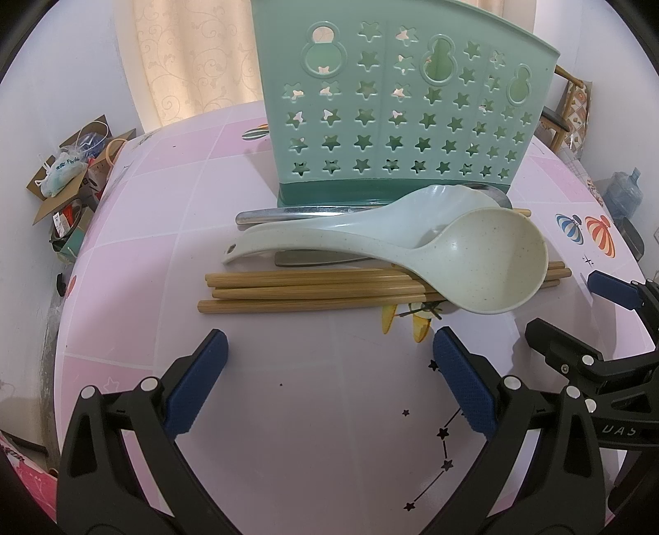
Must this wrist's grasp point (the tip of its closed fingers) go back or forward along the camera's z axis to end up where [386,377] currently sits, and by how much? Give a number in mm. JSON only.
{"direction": "back", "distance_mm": 20}

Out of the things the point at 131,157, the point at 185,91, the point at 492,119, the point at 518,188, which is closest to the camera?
the point at 492,119

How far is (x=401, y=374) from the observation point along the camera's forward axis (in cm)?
11.1

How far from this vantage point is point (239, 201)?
0.590 feet

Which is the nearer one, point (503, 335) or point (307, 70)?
point (307, 70)

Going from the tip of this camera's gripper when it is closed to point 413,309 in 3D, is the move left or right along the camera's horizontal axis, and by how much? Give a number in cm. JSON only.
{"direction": "right", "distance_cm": 4.2}

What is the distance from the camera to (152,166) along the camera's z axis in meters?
0.225

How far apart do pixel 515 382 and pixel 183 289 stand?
0.568ft

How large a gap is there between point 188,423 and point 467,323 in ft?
0.461

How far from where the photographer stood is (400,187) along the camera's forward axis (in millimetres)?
162

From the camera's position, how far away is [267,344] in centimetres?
11.9

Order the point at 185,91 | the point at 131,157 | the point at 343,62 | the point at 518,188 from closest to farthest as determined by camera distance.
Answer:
the point at 343,62, the point at 518,188, the point at 131,157, the point at 185,91

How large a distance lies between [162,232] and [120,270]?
0.157 feet

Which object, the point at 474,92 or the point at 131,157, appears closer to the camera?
the point at 474,92

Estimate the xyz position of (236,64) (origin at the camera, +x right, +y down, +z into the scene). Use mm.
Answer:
(-461, -950, 824)

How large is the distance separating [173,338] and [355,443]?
110mm

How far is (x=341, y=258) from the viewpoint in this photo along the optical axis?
0.140m

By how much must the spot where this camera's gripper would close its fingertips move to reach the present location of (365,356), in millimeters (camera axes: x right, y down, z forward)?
(15, 7, -14)

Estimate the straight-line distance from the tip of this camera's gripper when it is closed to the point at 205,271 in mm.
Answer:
88

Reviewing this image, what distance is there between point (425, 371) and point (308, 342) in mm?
60

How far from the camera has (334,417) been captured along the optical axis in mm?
100

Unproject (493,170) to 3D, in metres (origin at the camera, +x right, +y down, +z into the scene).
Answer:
(0.115, -0.072, 0.148)

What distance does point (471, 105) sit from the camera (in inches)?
4.31

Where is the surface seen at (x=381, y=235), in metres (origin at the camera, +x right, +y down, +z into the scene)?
(0.026, -0.019, 0.141)

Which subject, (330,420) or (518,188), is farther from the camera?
(518,188)

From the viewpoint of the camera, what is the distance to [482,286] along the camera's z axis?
0.343 ft

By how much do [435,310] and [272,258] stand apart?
0.321 ft
